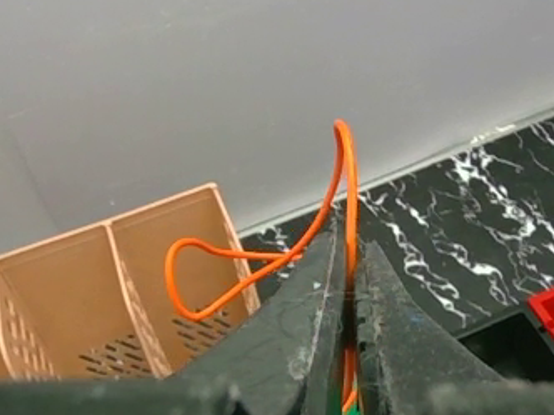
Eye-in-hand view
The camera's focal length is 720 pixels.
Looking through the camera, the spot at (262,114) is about 80.5 cm away.
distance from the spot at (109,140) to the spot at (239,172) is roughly 15.8 cm
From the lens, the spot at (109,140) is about 76.1 cm away.
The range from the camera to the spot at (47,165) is 75.4 cm.
